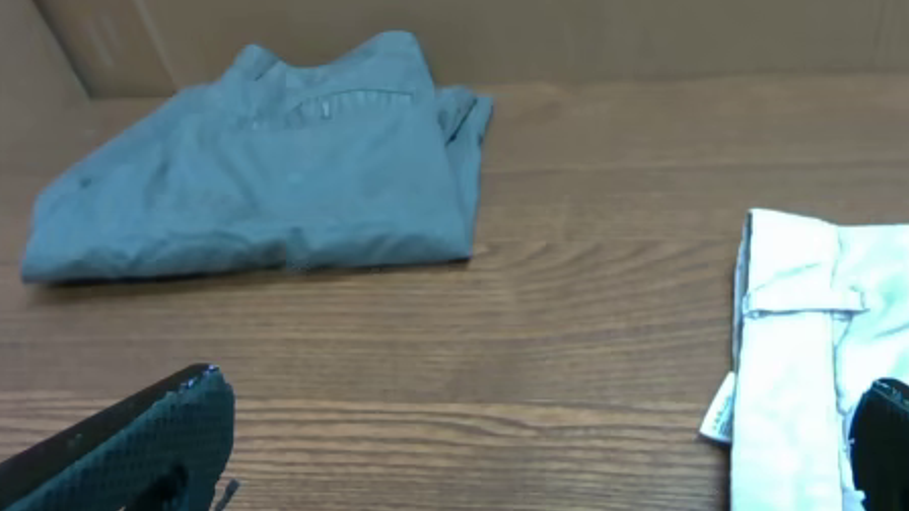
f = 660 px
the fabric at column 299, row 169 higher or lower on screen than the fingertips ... Higher.
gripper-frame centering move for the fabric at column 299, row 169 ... Left 165 millimetres and down 118 millimetres.
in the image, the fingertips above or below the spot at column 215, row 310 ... Below.
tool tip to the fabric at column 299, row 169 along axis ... 322 millimetres.
